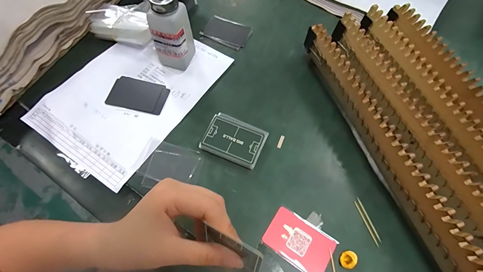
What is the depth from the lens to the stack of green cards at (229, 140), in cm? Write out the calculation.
Edge pixels: (206, 129), (261, 152)
Physical size parallel to the image plane ≈ 9.1 cm
Size in pixels = √((261 - 206)² + (152 - 129)²) = 60 px
Focal length ≈ 250 px
Depth = focal length × physical size / size in pixels = 250 × 9.1 / 60 = 37.9 cm
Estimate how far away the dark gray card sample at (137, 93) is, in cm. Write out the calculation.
Edge pixels: (110, 90), (165, 101)
Physical size parallel to the image plane ≈ 9.6 cm
Size in pixels = √((165 - 110)² + (101 - 90)²) = 56 px
Depth = focal length × physical size / size in pixels = 250 × 9.6 / 56 = 42.9 cm
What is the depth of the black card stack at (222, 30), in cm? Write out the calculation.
Edge pixels: (206, 24), (248, 40)
Physical size parallel to the image plane ≈ 9.0 cm
Size in pixels = √((248 - 206)² + (40 - 24)²) = 45 px
Depth = focal length × physical size / size in pixels = 250 × 9.0 / 45 = 50.0 cm
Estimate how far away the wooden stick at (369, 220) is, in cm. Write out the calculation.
Edge pixels: (357, 197), (380, 242)
Physical size parallel to the image plane ≈ 6.9 cm
Size in pixels = √((380 - 357)² + (242 - 197)²) = 51 px
Depth = focal length × physical size / size in pixels = 250 × 6.9 / 51 = 33.8 cm
